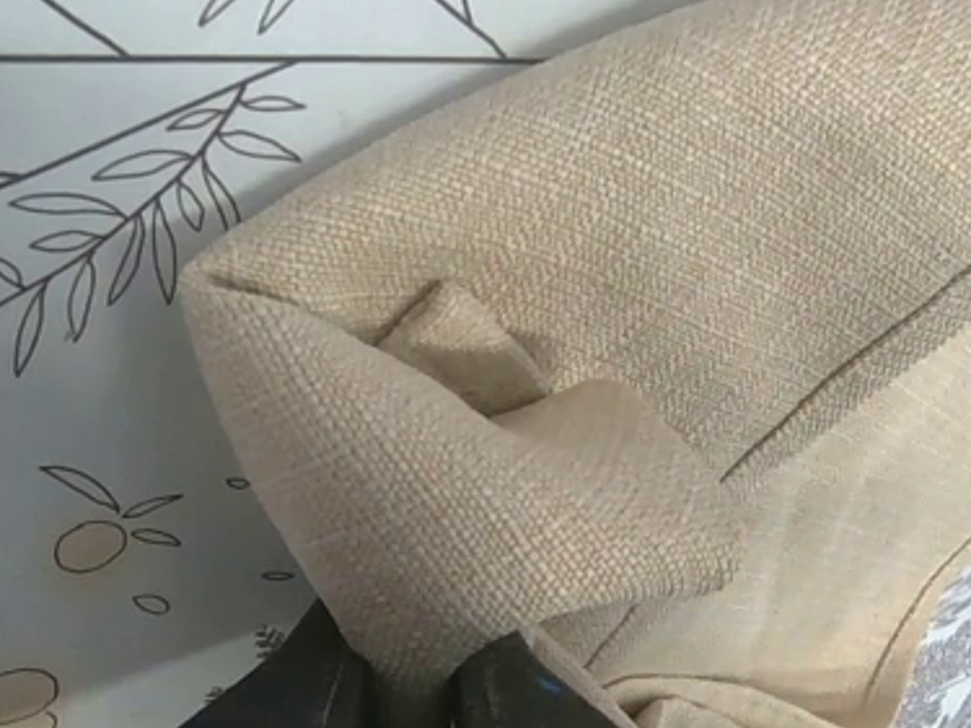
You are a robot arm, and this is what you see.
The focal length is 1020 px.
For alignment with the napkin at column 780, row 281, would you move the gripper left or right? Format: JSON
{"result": "right"}

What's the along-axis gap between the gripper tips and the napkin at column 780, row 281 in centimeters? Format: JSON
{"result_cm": 2.8}

